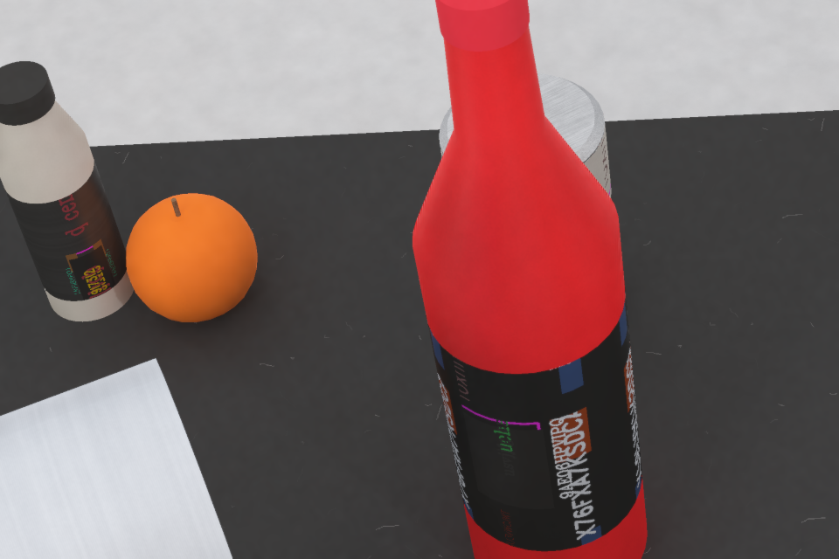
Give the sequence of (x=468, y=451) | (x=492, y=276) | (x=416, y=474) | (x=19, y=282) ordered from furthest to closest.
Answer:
(x=19, y=282), (x=416, y=474), (x=468, y=451), (x=492, y=276)

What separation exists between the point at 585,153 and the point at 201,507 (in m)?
0.374

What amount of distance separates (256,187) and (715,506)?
316mm

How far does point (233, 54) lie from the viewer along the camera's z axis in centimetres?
221.8

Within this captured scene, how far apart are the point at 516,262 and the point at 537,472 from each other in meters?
0.110

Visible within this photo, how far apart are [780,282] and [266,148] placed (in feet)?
0.942

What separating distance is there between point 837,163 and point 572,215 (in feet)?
1.106

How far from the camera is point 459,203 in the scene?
2.277 feet

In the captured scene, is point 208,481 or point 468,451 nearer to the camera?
point 468,451

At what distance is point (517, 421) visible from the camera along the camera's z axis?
2.453 ft

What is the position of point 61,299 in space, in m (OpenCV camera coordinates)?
(-0.176, 0.010, 0.981)

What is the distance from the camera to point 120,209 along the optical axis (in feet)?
3.425

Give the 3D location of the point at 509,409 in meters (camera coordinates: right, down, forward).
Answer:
(0.034, 0.048, 0.743)

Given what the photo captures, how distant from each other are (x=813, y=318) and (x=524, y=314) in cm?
26.5

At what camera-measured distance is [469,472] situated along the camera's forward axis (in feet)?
2.599

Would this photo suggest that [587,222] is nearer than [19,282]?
Yes

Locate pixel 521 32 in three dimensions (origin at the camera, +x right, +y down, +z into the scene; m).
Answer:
(0.033, -0.081, 0.649)

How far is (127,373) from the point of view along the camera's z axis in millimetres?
564

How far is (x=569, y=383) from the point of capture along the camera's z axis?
0.735m

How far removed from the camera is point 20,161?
91.7cm

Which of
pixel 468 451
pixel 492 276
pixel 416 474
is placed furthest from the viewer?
pixel 416 474

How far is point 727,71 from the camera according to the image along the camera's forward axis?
6.840ft
